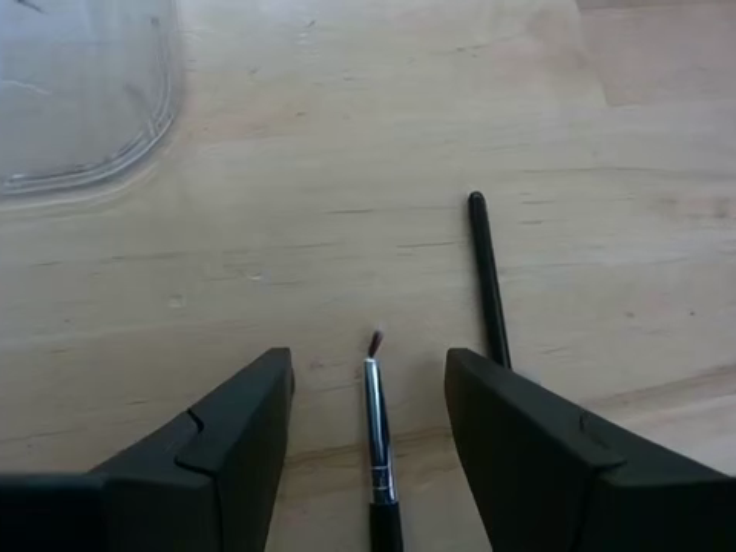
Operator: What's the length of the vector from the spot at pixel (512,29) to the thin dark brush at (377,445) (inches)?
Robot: About 4.4 in, straight-line.
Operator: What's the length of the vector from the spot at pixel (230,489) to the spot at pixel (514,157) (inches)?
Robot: About 4.0 in, straight-line.
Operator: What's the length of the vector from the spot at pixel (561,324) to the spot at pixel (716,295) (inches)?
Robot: About 1.6 in, straight-line.
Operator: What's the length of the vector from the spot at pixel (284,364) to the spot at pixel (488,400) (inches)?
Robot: About 1.5 in, straight-line.
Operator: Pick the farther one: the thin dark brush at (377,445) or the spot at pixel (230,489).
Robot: I think the thin dark brush at (377,445).
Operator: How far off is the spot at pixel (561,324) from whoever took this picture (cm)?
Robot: Depth: 11.9 cm.
